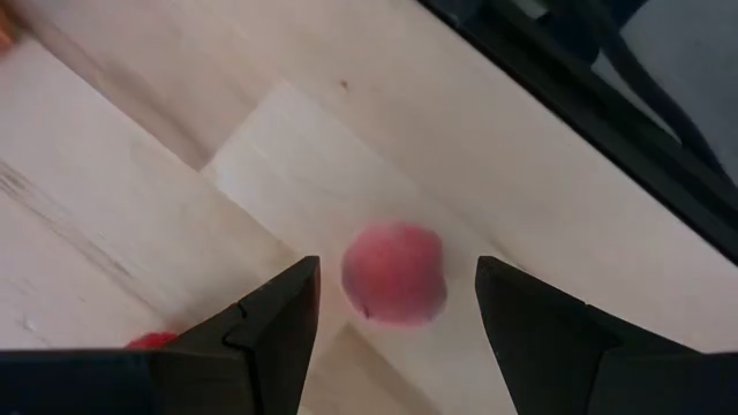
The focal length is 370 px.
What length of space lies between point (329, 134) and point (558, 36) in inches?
3.51

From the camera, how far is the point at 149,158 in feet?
0.41

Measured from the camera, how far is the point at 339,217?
12.7 centimetres

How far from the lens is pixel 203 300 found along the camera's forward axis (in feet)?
0.40

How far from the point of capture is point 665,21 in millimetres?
135

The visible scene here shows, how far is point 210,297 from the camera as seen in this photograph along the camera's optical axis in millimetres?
123

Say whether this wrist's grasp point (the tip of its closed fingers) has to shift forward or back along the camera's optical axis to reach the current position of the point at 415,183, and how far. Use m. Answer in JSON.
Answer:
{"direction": "forward", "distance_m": 0.019}

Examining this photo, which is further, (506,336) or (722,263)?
(722,263)

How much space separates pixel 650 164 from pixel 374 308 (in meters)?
0.11

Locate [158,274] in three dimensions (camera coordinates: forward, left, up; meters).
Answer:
(0.122, 0.070, -0.021)

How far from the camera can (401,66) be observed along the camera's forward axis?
0.13 meters

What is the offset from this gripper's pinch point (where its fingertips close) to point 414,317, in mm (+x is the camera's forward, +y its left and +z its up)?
(15, -4, -16)

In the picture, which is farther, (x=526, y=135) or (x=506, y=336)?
(x=526, y=135)

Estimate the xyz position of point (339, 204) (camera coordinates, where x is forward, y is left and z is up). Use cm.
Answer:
(12.7, 1.1, 0.2)

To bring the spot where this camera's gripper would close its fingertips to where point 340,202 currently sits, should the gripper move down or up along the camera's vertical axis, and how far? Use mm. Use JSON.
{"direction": "up", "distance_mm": 22}

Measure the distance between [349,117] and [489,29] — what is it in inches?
2.31

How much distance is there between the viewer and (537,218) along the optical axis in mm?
130

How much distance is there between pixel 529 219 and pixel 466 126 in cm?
3.9

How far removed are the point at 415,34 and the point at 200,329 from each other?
0.12m

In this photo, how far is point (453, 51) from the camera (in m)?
0.13

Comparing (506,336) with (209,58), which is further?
(209,58)

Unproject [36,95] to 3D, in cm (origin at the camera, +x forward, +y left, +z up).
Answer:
(12.3, 11.1, 3.8)

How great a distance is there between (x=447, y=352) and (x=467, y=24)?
4.49 inches

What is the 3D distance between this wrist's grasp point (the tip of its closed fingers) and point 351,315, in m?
0.03

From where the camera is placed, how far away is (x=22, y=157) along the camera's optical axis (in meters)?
0.12
